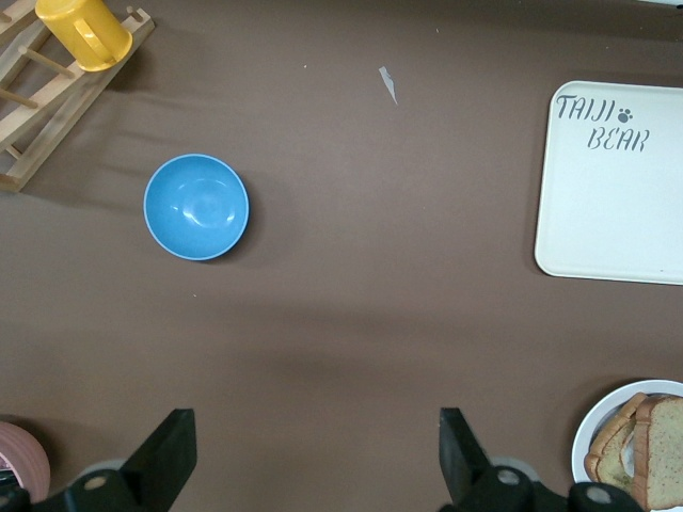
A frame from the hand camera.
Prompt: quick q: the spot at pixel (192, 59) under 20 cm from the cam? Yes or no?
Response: No.

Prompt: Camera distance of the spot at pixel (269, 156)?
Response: Roughly 56.7 cm.

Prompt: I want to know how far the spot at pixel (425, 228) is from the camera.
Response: Roughly 57.3 cm.

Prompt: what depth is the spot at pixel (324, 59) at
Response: Roughly 55.8 cm.

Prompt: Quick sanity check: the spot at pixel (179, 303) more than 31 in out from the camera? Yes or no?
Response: No.

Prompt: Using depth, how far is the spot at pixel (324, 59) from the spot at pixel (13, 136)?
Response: Roughly 39.7 cm.

